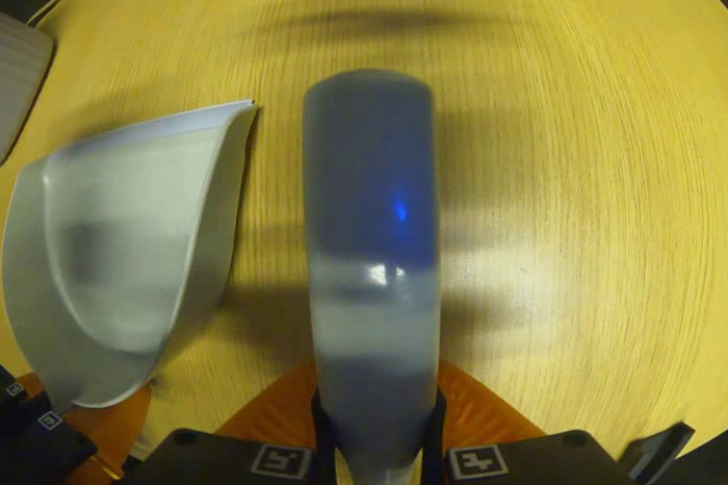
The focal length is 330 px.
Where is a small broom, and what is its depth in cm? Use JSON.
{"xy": [372, 247], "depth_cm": 7.9}
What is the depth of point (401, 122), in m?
0.08
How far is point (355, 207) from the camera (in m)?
0.08
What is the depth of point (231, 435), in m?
0.08
